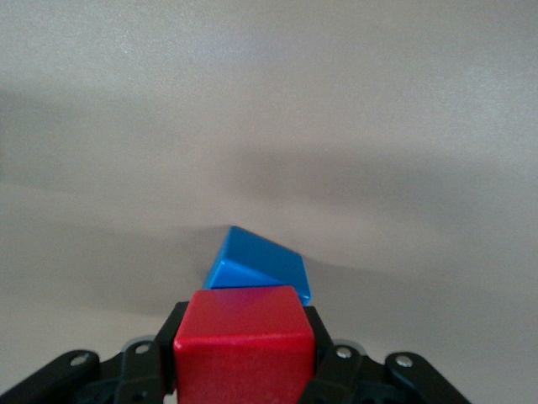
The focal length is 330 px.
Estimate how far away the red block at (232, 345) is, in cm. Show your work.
True size ≈ 5.1 cm
Edge pixels: (174, 345), (313, 345)
Size in the image = 313 − 174 = 139 px
Depth = focal length × true size ÷ size in the image = 330 × 5.1 ÷ 139 = 12.1 cm
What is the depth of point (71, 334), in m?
0.223
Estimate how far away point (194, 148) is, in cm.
18.8
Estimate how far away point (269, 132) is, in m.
0.186
